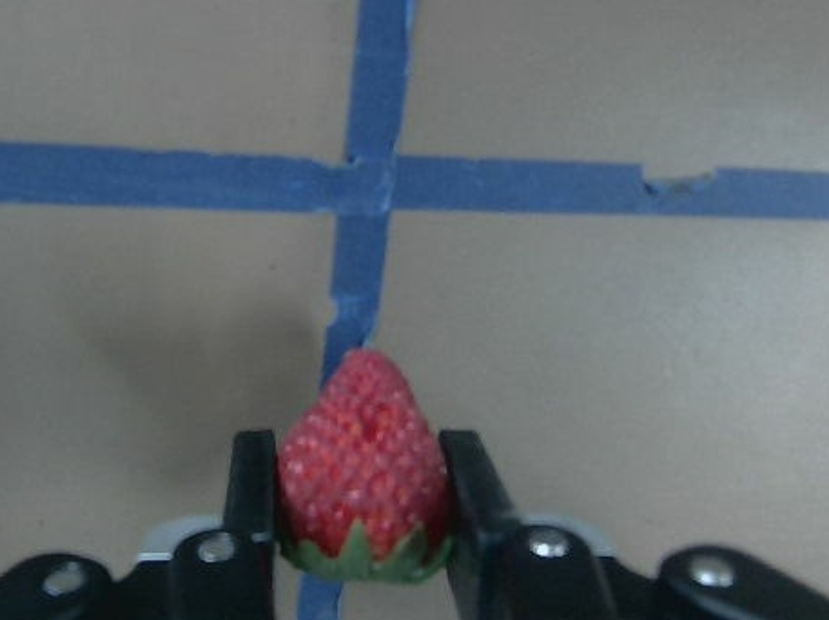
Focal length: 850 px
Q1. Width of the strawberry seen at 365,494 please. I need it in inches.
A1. 1.1in

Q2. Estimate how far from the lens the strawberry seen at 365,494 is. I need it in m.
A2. 0.135m

